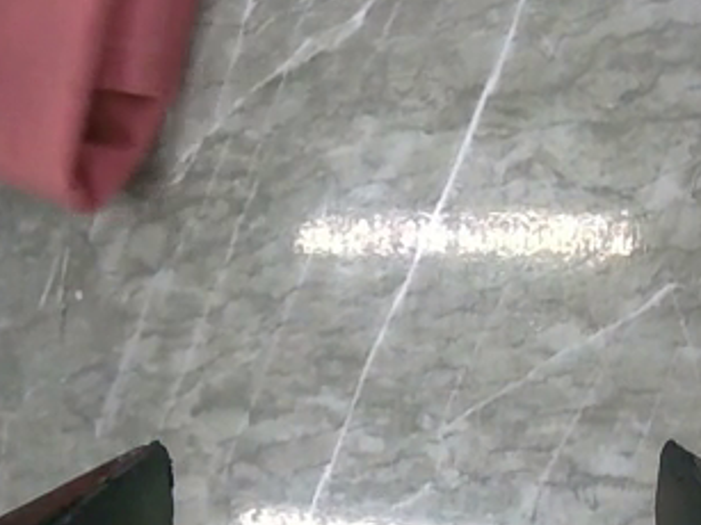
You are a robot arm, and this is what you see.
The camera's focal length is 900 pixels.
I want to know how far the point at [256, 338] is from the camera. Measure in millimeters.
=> About 345 millimeters.
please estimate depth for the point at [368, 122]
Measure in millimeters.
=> I'd estimate 328 millimeters.
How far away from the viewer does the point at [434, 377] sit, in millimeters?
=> It's 306 millimeters away.
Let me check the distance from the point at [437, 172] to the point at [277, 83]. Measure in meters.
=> roughly 0.076 meters
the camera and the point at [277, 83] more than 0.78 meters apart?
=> no
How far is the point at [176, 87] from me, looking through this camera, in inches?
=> Close to 14.7 inches.
